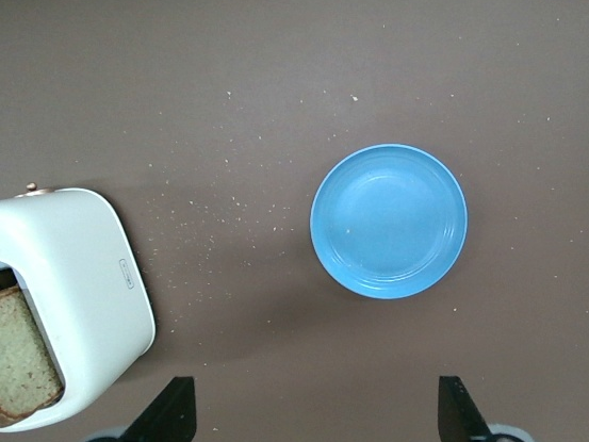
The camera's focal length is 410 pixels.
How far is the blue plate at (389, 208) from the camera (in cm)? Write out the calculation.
True size ≈ 19.6 cm
Opposite edges: (333, 277), (444, 166)
Apparent size = √((444 - 333)² + (277 - 166)²) = 157 px
Distance from the camera = focal length × true size / apparent size = 410 × 19.6 / 157 = 51.2 cm
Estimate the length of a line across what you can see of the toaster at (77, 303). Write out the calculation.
True size ≈ 24.6 cm
Opposite edges: (77, 189), (77, 412)
Apparent size = 412 - 189 = 223 px
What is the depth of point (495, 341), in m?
0.579
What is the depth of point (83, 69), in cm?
49.1
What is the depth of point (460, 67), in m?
0.511
